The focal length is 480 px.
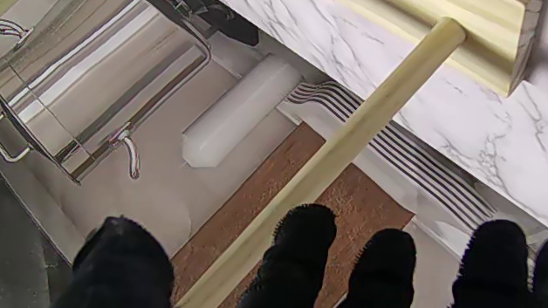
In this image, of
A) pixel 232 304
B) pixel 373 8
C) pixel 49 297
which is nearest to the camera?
pixel 373 8

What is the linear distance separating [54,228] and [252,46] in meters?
0.314

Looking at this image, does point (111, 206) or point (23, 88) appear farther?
point (23, 88)

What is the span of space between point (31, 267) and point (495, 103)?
1.673 feet

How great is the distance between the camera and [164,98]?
1.972 feet

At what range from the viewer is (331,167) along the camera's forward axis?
0.226 meters

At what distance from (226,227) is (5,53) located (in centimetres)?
45.4

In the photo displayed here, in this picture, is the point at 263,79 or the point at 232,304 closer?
the point at 232,304

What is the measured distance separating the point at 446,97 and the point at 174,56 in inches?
15.35

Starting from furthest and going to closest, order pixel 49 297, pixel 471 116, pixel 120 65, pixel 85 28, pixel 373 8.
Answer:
pixel 85 28 > pixel 120 65 > pixel 49 297 > pixel 471 116 > pixel 373 8

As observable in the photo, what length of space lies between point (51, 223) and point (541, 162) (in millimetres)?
510

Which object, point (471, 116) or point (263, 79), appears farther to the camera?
point (263, 79)

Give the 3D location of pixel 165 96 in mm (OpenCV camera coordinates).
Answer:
(-132, -70, 602)

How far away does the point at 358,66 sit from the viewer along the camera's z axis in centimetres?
43.1

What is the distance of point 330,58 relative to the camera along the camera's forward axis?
46.5 cm

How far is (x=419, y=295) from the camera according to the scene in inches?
17.57

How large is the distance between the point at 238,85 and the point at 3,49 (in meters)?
0.393

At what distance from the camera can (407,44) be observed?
0.329 m

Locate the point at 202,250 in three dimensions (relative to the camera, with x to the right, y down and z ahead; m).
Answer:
(-0.076, 0.104, 0.514)

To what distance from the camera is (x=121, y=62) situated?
65.1 centimetres

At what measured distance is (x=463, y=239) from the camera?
0.450 metres

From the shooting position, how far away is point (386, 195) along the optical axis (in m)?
0.485

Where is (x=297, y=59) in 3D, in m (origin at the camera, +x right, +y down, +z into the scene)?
(0.030, -0.110, 0.563)
